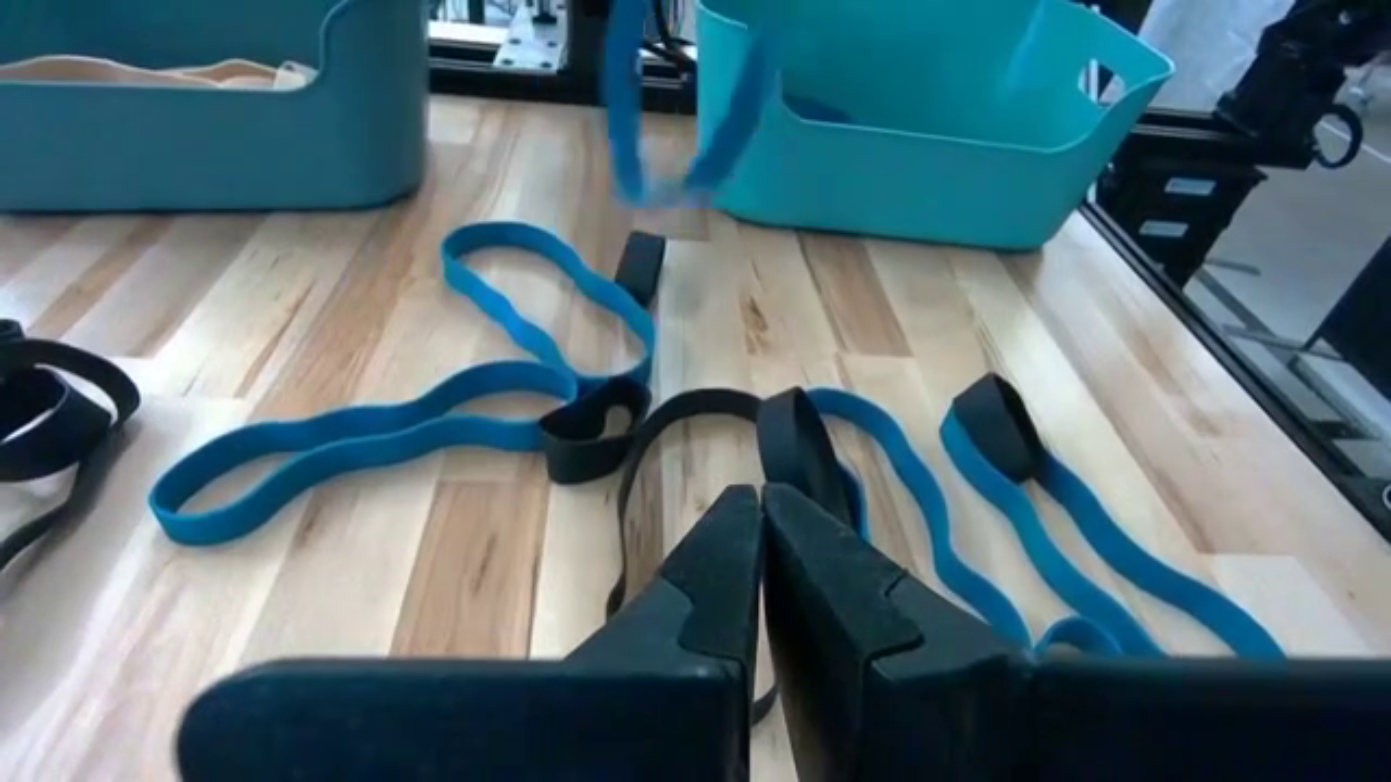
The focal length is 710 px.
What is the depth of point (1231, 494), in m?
0.32
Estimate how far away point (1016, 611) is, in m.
0.24
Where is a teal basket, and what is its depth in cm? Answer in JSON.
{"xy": [940, 140], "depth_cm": 39.8}
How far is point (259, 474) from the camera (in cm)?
26.4
